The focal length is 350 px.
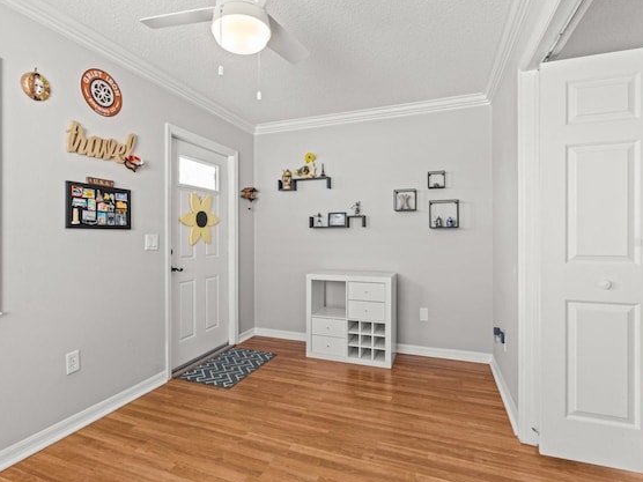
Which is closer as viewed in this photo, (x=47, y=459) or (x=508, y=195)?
(x=47, y=459)

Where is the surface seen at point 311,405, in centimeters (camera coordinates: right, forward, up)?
(-7, 252, -118)

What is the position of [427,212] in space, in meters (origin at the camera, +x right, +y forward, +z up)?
(1.06, 3.57, 0.29)

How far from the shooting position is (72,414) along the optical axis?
214 cm

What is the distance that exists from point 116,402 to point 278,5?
2.81m

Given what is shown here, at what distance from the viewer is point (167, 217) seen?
2870mm

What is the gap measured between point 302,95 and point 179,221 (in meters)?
1.63

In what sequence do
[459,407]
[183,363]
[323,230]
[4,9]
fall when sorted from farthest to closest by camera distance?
[323,230] > [183,363] > [459,407] > [4,9]

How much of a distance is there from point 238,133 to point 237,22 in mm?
2568

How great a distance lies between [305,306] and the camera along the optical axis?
12.8 ft

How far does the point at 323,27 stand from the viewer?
2.21 meters

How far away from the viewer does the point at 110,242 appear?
241cm

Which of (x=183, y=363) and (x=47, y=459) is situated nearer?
(x=47, y=459)

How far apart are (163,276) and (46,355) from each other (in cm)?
98

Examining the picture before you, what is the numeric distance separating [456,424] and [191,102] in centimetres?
332

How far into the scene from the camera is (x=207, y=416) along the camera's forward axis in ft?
7.64

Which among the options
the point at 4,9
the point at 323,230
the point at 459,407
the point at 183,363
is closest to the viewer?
the point at 4,9

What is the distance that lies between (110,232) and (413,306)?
9.18ft

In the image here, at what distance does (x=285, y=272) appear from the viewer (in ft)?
13.5

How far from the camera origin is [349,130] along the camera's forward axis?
12.5 feet

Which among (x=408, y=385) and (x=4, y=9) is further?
(x=408, y=385)

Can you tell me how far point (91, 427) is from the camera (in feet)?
7.16

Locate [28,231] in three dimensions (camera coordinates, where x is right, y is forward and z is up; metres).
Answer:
(-1.66, 1.92, 0.05)
